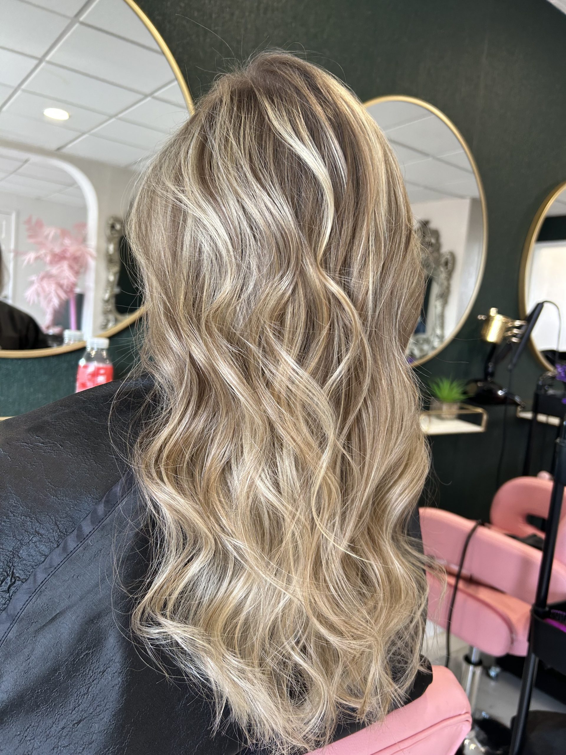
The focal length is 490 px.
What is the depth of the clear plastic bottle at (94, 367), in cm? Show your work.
Edges: (95, 337), (95, 386)
Actual size: about 12.3 cm
Size in the image = 386 - 337 = 49 px
Depth = focal length * actual size / size in the image = 490 * 12.3 / 49 = 123.0 cm
